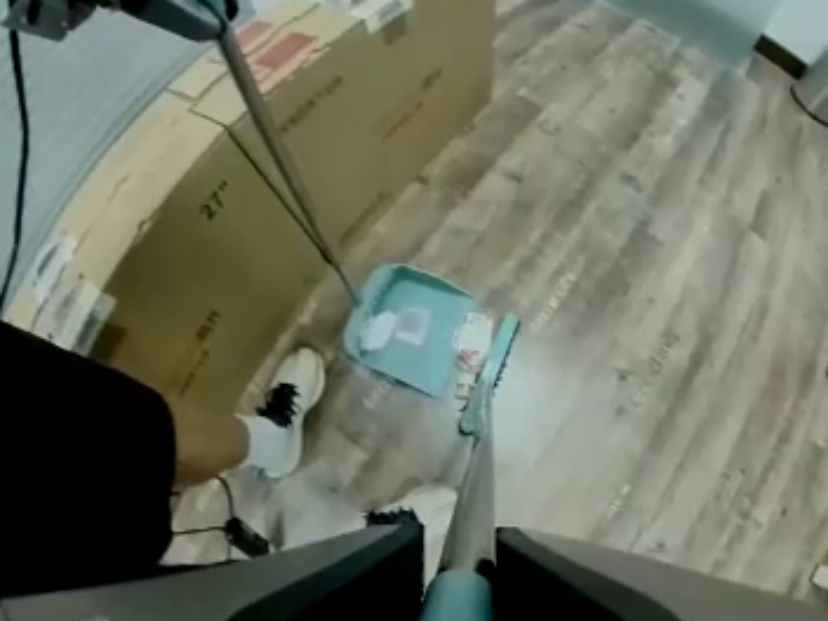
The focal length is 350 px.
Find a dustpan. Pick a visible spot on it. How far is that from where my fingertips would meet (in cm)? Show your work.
Where the fingertips would meet: at (439, 522), depth ~ 10.7 cm
Dustpan: at (415, 309), depth ~ 79.5 cm
Forward = object depth - fingertip depth = 79.5 - 10.7 = 68.8 cm
Right of the fingertips ~ -9.7 cm
Down from the fingertips ~ -16.1 cm
Distance = sqrt(forward**2 + right**2 + down**2) = sqrt(68.8**2 + (-9.7)**2 + (-16.1)**2) = 71.3 cm
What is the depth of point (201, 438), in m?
0.437
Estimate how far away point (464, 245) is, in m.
0.833
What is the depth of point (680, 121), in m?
0.910
